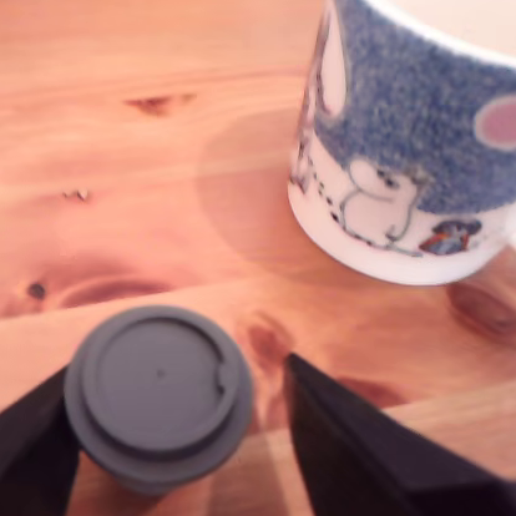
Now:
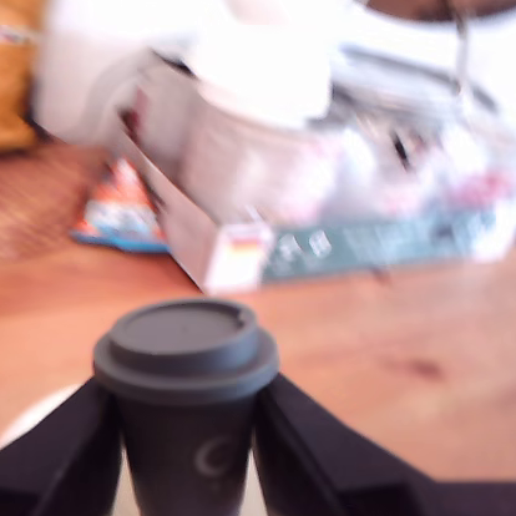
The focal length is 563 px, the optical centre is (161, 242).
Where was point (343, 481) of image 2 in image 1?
on the gripper
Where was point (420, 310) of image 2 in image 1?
out of view
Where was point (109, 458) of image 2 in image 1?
on the gripper
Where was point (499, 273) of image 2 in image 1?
out of view
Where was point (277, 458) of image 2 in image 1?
on the gripper
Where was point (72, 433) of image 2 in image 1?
on the gripper
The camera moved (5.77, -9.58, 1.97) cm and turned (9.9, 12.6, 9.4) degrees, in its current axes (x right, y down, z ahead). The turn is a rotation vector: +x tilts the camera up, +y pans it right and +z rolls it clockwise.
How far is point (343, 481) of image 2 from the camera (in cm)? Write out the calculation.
In image 1: it moves with the camera, so can't triangulate
Depth by eye ≈ 7.8 cm
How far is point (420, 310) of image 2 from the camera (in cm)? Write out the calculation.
In image 1: out of view, so can't triangulate
Depth by eye ≈ 29.9 cm
